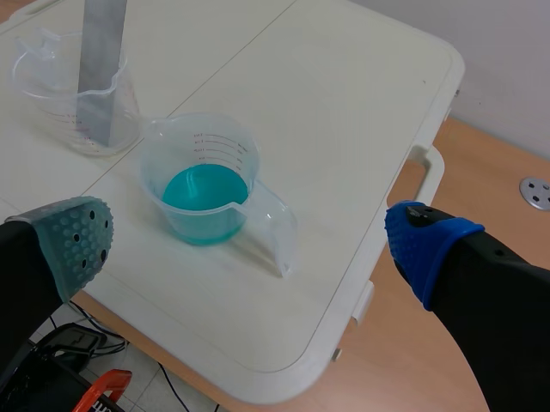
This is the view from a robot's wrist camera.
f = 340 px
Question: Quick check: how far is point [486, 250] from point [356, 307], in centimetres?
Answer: Approx. 24.5 cm.

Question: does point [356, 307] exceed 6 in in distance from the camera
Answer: Yes.

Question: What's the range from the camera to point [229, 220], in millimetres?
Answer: Approx. 290 mm.

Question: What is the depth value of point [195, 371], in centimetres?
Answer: Approx. 26.3 cm.

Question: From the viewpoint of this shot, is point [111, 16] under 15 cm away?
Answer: No.

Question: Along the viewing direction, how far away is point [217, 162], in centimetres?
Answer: Approx. 31.9 cm.

